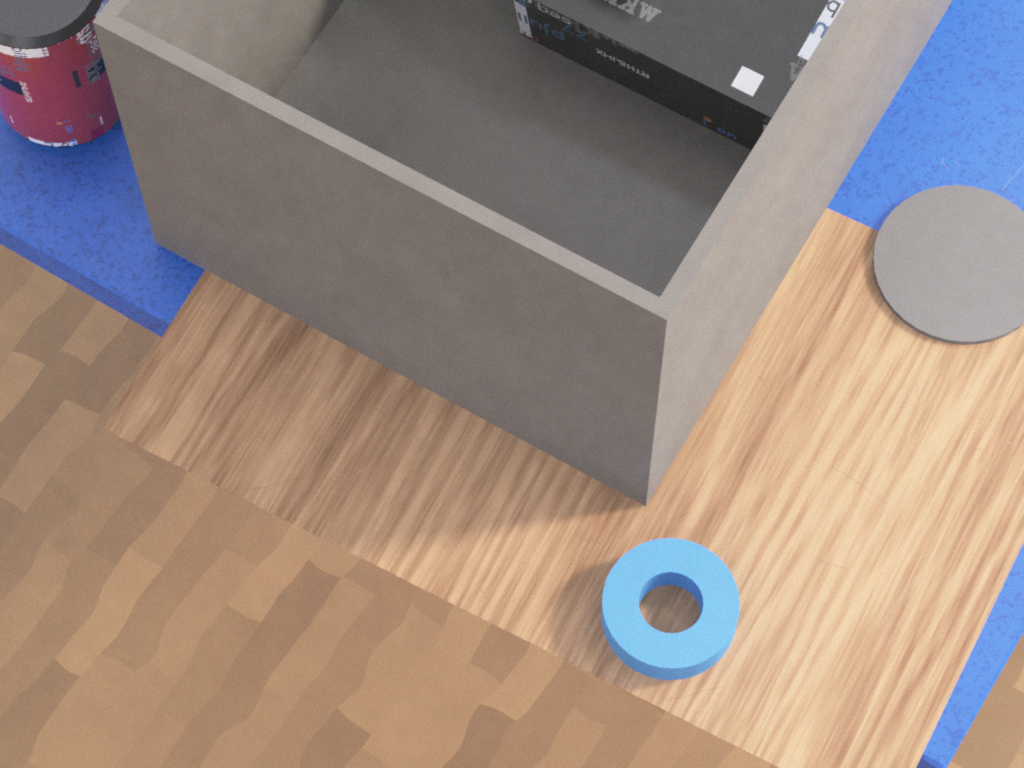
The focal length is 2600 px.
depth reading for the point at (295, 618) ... 2.27m
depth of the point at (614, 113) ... 1.42m
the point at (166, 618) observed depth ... 2.27m
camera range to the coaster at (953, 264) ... 1.38m
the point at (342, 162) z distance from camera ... 1.17m
